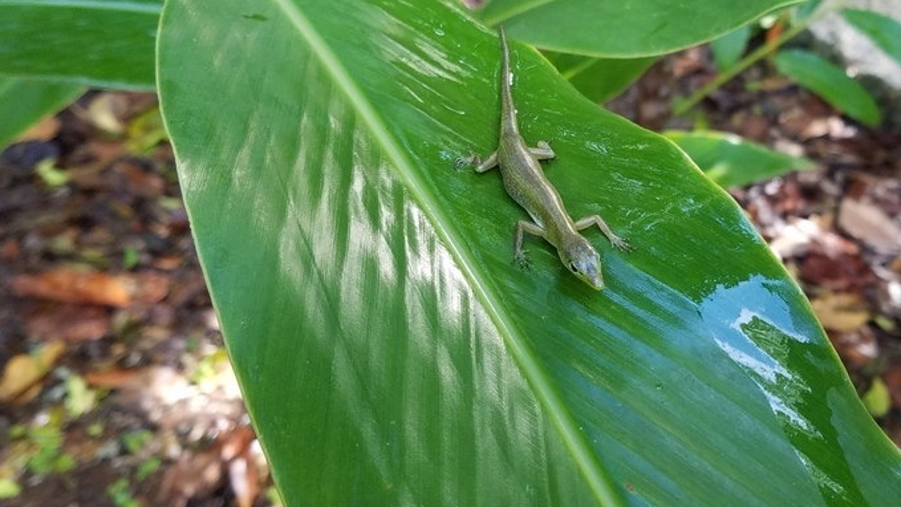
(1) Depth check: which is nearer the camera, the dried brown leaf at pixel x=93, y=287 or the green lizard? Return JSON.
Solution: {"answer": "green lizard"}
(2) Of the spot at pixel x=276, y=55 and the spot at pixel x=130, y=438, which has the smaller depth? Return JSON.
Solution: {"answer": "spot at pixel x=276, y=55"}
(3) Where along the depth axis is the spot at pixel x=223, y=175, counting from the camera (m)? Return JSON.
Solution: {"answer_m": 0.284}
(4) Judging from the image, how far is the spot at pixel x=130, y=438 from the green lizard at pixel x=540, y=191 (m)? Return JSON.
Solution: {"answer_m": 0.419}
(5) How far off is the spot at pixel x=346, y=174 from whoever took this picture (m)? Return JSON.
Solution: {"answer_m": 0.304}
